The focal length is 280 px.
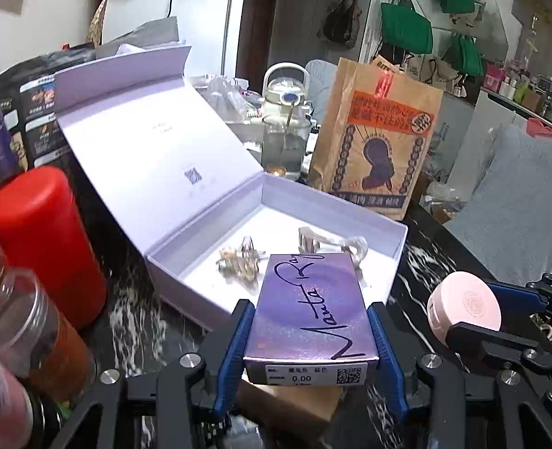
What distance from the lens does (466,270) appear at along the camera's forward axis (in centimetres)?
35.9

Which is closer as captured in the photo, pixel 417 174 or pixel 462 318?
pixel 462 318

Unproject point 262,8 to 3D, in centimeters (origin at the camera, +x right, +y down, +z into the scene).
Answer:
(-28.0, -289.9, 294.9)

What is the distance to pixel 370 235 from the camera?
1.211 feet

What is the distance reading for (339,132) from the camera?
34.8 centimetres

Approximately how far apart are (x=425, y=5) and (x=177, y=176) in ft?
8.04

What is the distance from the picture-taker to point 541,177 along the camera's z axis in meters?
0.58

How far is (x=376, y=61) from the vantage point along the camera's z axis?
0.33 m

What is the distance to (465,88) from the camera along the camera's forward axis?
6.455ft

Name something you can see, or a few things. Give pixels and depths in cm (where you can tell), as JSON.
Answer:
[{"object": "lavender gift box", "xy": [394, 239]}, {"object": "purple carton", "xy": [309, 313], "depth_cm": 11.5}, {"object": "tan box", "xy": [290, 404], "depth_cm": 16.9}]

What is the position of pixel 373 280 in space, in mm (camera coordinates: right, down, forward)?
(121, 70, 331)

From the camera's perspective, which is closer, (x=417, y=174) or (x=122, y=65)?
(x=122, y=65)

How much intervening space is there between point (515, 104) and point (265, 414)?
1.86 metres

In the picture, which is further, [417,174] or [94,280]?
[417,174]

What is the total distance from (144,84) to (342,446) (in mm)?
493

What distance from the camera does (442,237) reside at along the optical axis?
0.42 meters

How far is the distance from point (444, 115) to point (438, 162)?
44.7 cm

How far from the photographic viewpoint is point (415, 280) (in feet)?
1.11
